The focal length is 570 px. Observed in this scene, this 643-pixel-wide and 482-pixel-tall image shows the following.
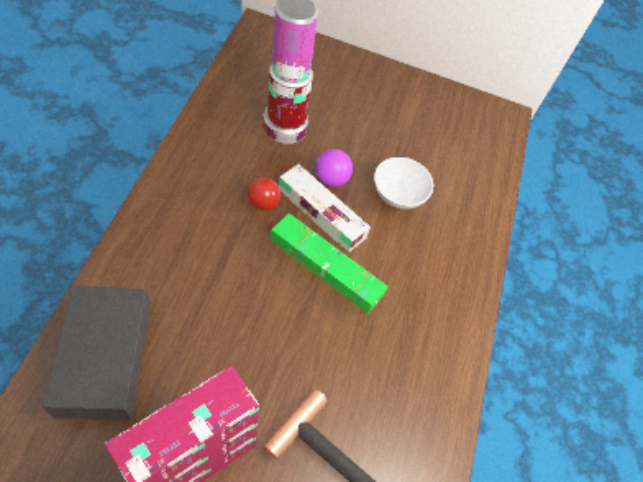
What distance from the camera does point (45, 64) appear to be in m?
2.01

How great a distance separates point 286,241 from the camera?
0.96m

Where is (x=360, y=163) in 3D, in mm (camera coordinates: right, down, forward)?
(77, -150, 1114)

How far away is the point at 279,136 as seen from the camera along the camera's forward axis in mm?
1096

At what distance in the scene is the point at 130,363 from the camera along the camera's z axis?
0.80m

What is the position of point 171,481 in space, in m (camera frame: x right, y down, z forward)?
(-0.172, 0.276, 0.652)

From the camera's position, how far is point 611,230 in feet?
6.38

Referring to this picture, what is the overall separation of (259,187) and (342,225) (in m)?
0.15

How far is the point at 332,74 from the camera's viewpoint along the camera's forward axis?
1.23 metres

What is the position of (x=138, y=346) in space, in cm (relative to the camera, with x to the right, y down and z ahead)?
(-25.9, 15.1, 82.7)

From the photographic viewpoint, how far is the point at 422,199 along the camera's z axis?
41.79 inches

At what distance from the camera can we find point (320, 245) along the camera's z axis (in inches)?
37.89

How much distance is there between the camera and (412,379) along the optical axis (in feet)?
2.91
